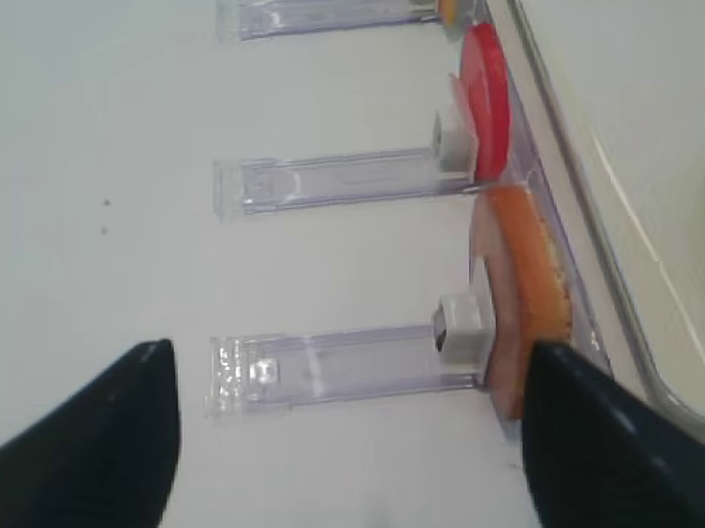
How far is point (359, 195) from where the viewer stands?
1.278 feet

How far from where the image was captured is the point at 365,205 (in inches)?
15.19

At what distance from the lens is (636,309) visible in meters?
0.337

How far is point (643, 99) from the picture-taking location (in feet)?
1.385

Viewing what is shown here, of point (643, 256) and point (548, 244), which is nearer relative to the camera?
point (548, 244)

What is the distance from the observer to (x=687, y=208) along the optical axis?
37.9 cm

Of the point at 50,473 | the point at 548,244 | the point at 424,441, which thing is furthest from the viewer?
the point at 424,441

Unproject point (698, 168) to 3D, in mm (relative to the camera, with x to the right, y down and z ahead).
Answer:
(195, -54, 393)

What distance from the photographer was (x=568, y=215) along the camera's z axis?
378mm

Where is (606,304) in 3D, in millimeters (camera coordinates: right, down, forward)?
(126, 20, 349)

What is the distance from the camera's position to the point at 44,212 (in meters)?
0.391

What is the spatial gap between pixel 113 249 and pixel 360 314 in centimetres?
14.0

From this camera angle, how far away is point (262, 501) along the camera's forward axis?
1.000 feet

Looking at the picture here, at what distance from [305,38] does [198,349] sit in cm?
23.2

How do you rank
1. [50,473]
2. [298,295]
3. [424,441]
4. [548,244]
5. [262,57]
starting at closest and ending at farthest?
1. [50,473]
2. [548,244]
3. [424,441]
4. [298,295]
5. [262,57]

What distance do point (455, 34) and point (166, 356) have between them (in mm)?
394

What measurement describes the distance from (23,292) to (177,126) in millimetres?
132

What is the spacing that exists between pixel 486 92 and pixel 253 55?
0.609ft

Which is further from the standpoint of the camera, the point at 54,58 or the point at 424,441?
the point at 54,58

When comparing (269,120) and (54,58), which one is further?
(54,58)

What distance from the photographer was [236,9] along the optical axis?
47.9cm

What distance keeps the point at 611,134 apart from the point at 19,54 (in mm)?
390

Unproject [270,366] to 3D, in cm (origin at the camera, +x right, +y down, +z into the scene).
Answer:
(-3.9, 4.9, 33.7)
